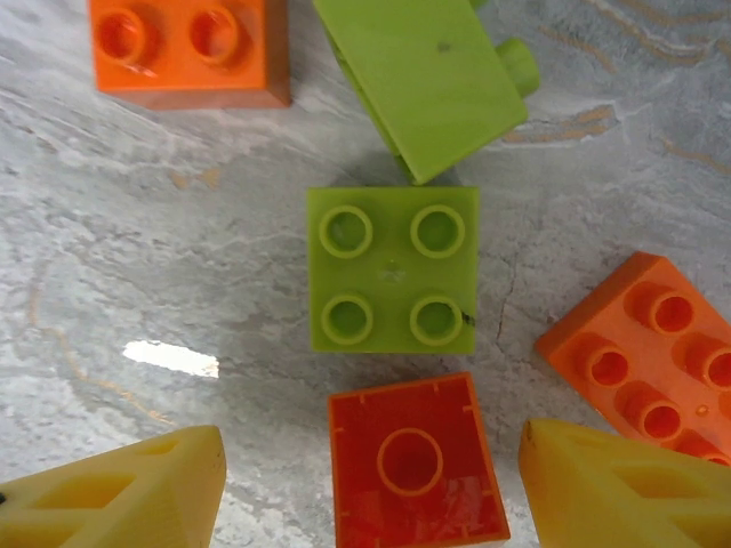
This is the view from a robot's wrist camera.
**If a hook dragged the orange brick at pixel (640,344) horizontally until it reached the nearer side edge of the picture, would it move right or left?**
right

**If something were placed exactly halfway between the upturned reddish brick at pixel (417,462) and the orange brick at pixel (640,344), would it appear to the left of the upturned reddish brick at pixel (417,462)?**
no

**In top-left-origin pixel coordinates, is the y of the tilted green brick at pixel (425,80) minus the y of the square green brick at pixel (391,268) negative or positive?**
negative

